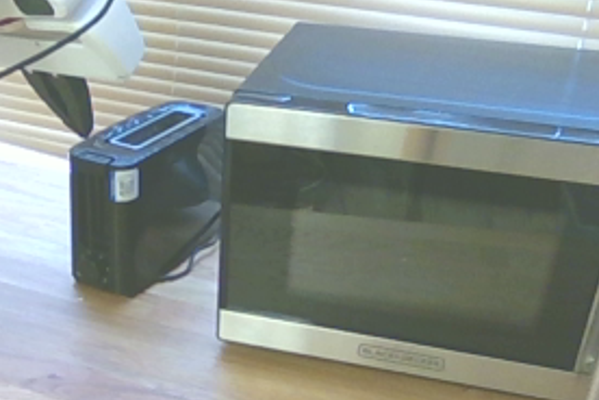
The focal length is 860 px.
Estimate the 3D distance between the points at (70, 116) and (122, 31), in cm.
14.9
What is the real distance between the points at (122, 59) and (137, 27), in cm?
3.1
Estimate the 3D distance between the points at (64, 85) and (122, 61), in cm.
9.8
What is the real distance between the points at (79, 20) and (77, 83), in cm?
12.2
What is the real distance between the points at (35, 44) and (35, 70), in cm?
4.9
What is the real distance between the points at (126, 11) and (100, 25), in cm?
3.1
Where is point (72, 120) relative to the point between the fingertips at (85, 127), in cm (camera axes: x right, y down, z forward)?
-1.0, -0.2, -1.9
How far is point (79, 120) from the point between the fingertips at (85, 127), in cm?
2.7
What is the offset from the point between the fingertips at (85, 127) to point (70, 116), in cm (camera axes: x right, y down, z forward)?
-1.1, -0.6, -2.4
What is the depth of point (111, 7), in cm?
64.0
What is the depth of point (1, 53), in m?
0.73
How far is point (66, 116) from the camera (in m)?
0.79
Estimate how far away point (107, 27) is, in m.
0.64
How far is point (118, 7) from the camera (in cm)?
64.6
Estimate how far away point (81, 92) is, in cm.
76.2
